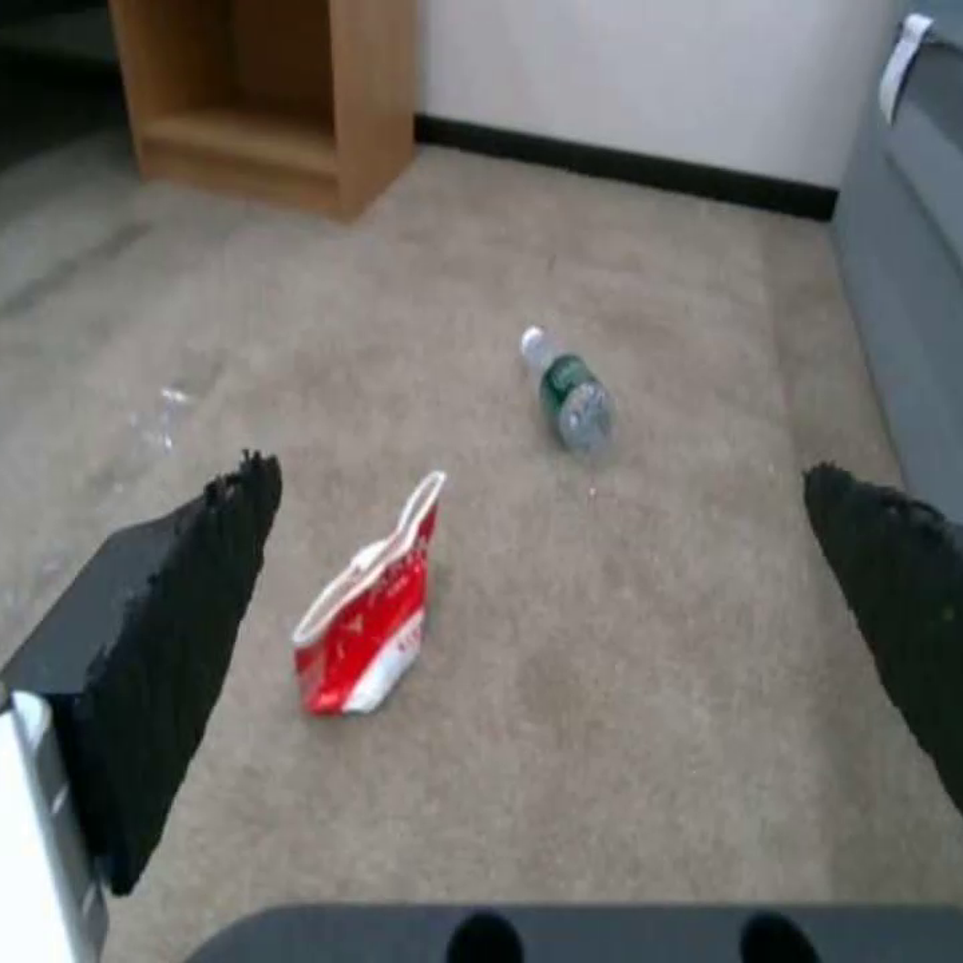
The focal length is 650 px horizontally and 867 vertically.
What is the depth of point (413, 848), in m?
0.41
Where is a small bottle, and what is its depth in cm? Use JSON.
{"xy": [574, 399], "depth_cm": 66.8}
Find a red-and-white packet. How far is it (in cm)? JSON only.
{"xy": [356, 639], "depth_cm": 48.9}
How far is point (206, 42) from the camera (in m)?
1.24
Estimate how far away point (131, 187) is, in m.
1.12
